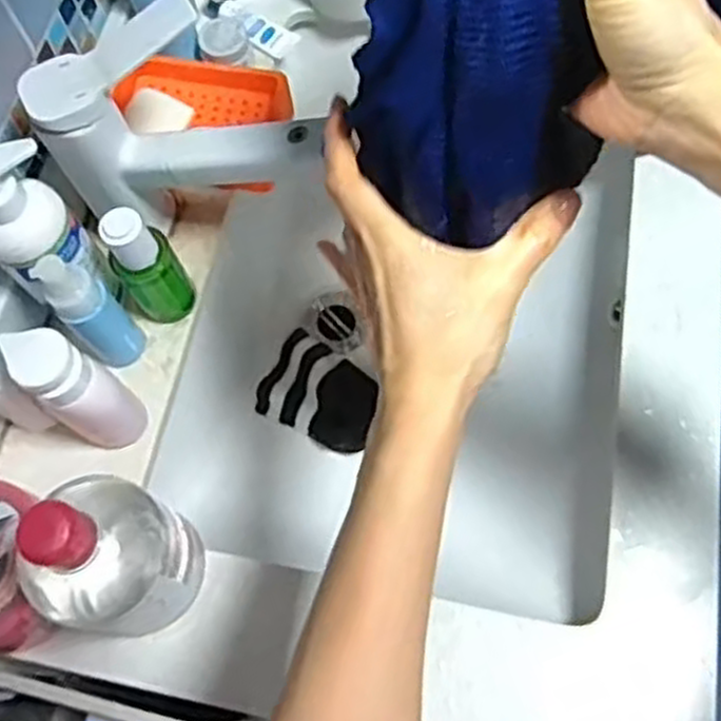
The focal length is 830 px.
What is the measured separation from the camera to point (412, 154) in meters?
0.347

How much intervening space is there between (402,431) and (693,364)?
288mm

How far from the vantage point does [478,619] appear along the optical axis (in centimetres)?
51.8

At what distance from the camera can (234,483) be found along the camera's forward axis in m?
0.667

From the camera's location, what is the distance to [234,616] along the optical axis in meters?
0.535

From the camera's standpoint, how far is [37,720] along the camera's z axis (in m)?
0.453

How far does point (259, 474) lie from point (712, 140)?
469mm

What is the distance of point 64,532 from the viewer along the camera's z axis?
0.387 m

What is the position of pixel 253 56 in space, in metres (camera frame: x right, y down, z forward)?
(-0.087, -0.254, 0.657)

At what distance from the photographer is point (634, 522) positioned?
53.7 cm

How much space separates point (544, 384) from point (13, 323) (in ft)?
1.268

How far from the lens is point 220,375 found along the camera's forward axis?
708 millimetres

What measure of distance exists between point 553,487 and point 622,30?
40.4 centimetres

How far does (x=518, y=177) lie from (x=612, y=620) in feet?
0.973

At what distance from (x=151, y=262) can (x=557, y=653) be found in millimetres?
338

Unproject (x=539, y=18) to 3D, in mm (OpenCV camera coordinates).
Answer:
(65, -124, 284)

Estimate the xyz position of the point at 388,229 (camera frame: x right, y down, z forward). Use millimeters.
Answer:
(13, -63, 379)

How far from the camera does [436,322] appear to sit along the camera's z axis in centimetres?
37.5
